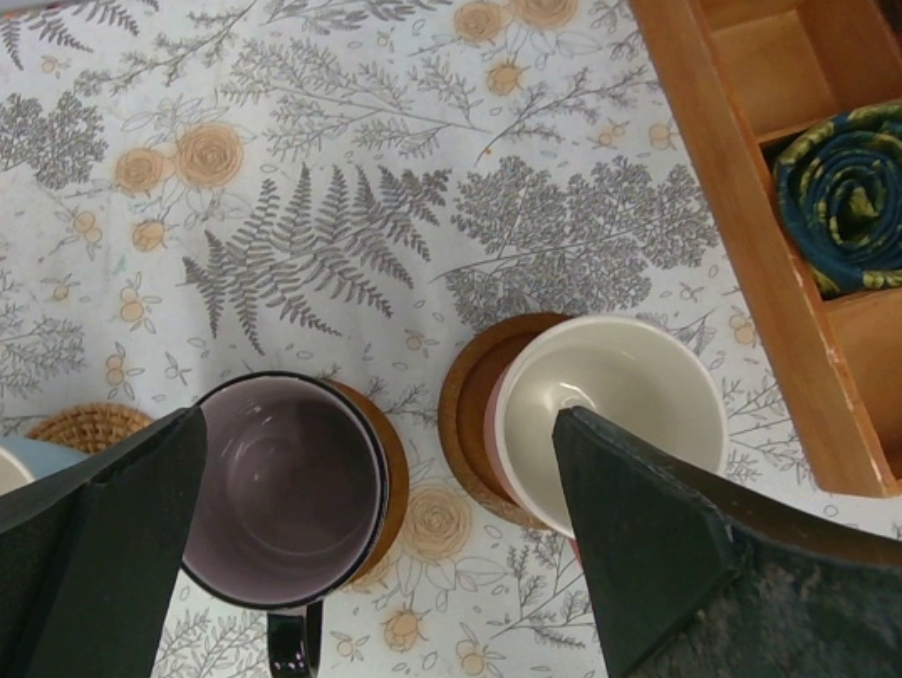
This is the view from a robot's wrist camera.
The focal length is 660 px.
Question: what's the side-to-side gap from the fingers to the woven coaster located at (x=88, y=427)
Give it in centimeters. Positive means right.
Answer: -15.6

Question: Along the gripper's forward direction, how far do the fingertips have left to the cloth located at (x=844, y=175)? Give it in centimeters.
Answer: 18.8

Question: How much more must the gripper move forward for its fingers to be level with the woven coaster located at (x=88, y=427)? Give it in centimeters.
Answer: 10.5

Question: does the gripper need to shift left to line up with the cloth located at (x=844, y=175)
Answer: no

